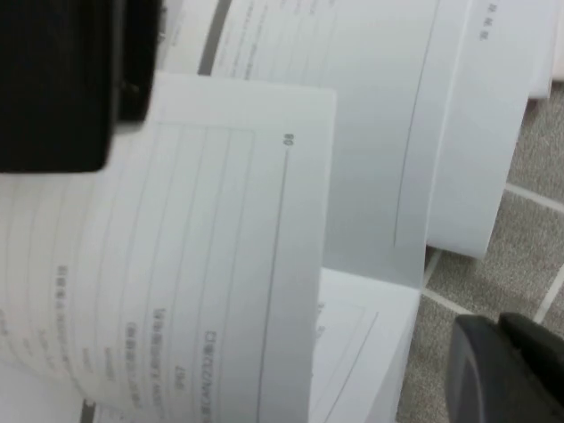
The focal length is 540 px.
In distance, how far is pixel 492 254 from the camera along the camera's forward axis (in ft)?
0.705

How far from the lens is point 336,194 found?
0.778ft

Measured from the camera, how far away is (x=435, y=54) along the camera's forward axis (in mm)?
234

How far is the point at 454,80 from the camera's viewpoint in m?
0.228

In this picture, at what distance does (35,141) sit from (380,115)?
157 mm

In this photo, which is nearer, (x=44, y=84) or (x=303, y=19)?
(x=44, y=84)

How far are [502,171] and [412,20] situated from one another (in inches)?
3.22

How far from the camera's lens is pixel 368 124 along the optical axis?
0.781 ft

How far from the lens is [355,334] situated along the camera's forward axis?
0.226 m

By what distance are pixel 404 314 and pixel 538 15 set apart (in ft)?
0.442

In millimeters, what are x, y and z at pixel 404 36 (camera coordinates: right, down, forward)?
(55, -78, 243)

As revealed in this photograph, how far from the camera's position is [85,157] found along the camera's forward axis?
11.8cm

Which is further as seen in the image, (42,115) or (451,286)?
(451,286)

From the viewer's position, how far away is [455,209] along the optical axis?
21.5 cm

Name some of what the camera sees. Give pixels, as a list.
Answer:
- raised page [202, 266]

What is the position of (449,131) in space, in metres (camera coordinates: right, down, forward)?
(0.069, -0.033, 0.223)

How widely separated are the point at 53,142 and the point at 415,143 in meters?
0.153
